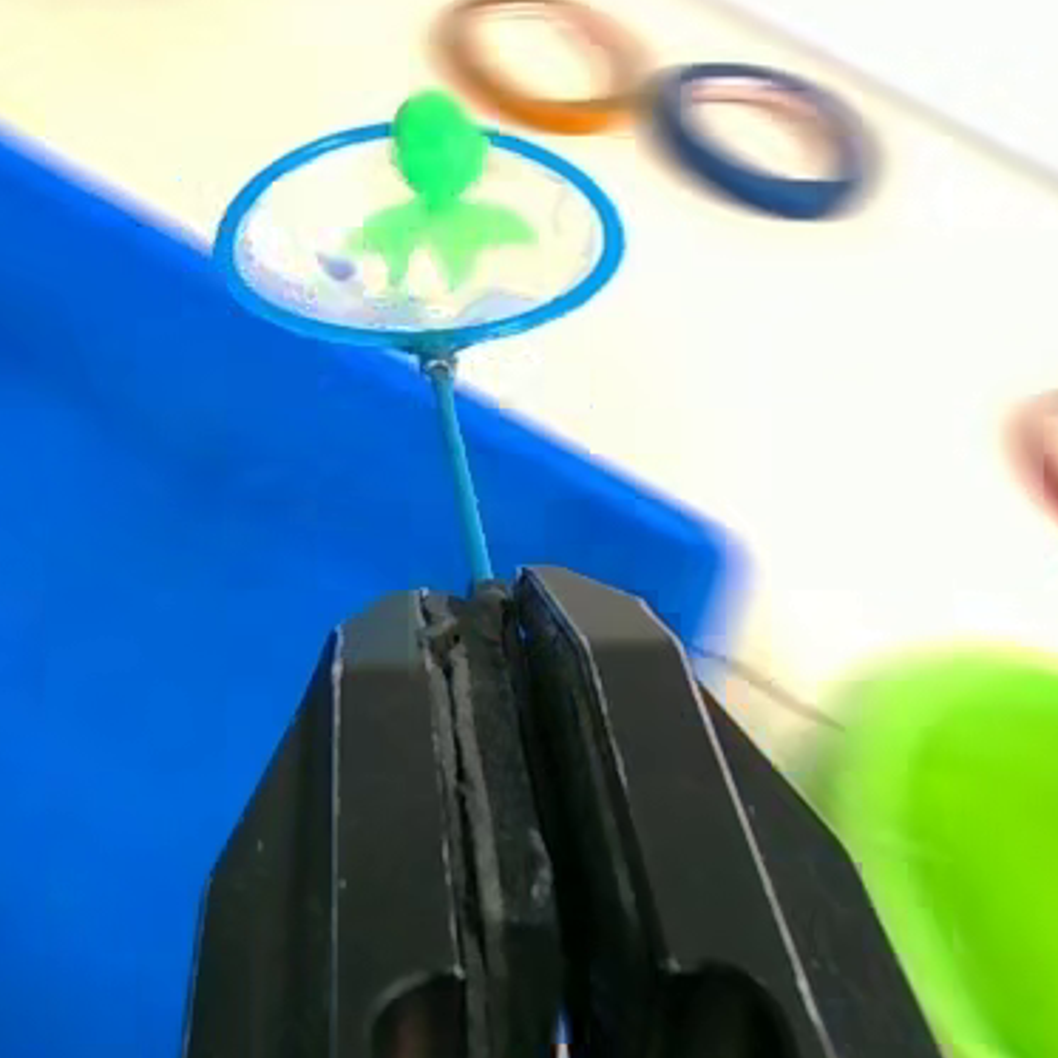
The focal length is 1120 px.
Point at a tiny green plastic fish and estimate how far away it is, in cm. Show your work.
Pixel: (438, 146)
Endpoints: (353, 243), (483, 161)
Size in the image = √((483 - 353)² + (243 - 161)²) = 154 px
Actual size ≈ 2.5 cm
Depth = focal length · actual size / size in the image = 1120 · 2.5 / 154 = 18.2 cm
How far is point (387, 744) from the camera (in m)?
0.066
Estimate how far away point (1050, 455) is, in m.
0.402
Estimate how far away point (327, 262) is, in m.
0.181
